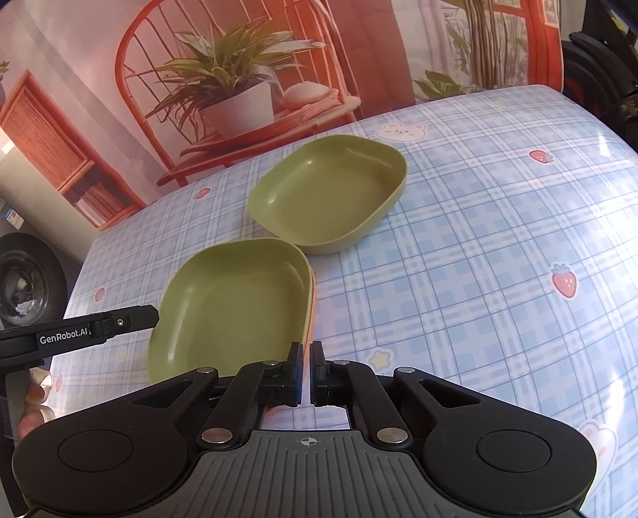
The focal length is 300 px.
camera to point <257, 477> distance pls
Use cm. about 4.5 centimeters
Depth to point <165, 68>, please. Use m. about 0.386 meters
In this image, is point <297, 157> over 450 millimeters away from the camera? no
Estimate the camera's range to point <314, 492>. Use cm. about 4.1 centimeters
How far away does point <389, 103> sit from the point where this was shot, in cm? about 50.2 centimeters
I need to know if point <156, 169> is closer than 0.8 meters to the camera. yes
